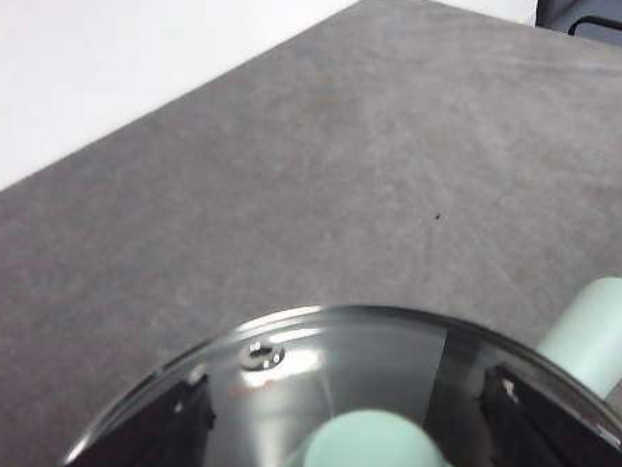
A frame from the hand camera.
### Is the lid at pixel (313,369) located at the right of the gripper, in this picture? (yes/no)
No.

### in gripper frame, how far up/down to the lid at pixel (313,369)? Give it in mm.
down: 36

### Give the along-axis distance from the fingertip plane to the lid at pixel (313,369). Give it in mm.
64

